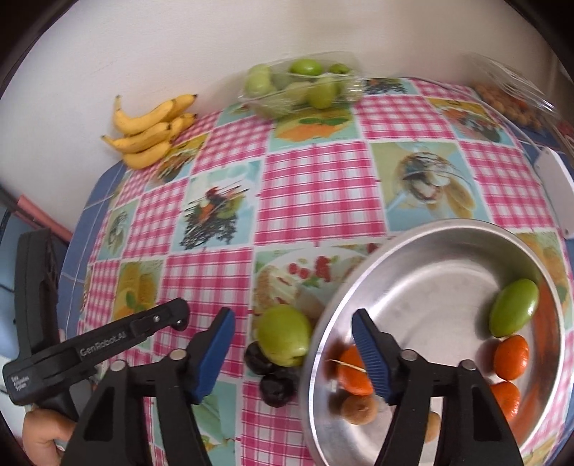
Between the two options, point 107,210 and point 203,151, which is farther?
point 107,210

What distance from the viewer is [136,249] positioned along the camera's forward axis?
277 millimetres

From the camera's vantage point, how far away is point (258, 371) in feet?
0.503

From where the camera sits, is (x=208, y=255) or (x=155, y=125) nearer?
(x=208, y=255)

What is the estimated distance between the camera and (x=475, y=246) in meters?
0.133

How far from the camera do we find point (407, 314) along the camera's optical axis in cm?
14.9

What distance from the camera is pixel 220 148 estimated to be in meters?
0.301

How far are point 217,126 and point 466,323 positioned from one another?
0.458m

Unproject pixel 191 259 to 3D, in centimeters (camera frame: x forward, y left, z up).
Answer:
(23.3, 11.3, -0.8)

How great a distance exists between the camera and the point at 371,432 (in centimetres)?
12.0

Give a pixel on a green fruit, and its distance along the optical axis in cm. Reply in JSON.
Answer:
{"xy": [283, 333], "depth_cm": 13.7}

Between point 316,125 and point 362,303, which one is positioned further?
point 316,125

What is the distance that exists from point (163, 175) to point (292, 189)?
10.22 inches

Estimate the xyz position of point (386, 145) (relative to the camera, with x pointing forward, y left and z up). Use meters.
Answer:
(0.216, -0.110, 0.123)

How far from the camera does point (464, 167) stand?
0.178m

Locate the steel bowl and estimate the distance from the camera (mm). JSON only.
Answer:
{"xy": [448, 229], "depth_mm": 133}

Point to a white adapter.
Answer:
(554,179)

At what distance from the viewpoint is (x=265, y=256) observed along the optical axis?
0.676 feet

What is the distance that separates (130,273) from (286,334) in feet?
0.878

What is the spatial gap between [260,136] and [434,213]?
0.247 meters
